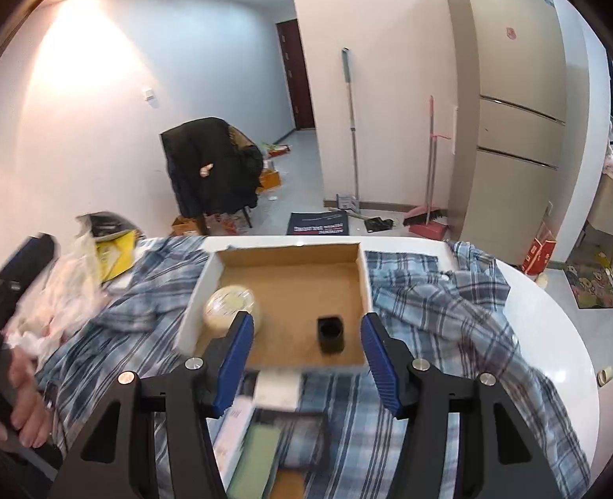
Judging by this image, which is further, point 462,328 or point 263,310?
point 263,310

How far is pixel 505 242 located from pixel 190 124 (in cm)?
200.4

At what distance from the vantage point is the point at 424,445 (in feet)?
0.13

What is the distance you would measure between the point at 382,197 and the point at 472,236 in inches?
28.54

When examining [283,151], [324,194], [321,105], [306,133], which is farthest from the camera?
[306,133]

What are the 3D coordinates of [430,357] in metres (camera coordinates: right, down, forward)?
(0.151, 0.130, 0.246)

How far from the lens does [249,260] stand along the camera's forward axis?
0.39 m

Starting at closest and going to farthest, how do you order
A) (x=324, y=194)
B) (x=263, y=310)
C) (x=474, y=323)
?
(x=474, y=323)
(x=263, y=310)
(x=324, y=194)

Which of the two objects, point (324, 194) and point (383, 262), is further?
point (324, 194)

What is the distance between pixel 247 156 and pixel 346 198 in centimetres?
78.6

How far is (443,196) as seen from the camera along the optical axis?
4.844 feet

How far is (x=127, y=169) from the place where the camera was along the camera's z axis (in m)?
1.37

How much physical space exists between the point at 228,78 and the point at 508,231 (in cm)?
304.8

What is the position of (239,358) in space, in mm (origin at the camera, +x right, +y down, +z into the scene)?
(-28, 45, 91)

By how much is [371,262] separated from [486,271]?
18.7 centimetres

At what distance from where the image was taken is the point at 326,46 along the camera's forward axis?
3.612 ft

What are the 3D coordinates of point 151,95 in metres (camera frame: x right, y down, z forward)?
(-1.260, -1.269, 1.381)

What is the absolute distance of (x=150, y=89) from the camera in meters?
1.35

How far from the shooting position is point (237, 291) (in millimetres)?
304

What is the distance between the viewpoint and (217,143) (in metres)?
1.29

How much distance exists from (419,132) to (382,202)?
0.59m

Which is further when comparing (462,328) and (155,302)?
(155,302)

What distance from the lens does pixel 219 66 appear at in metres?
2.03
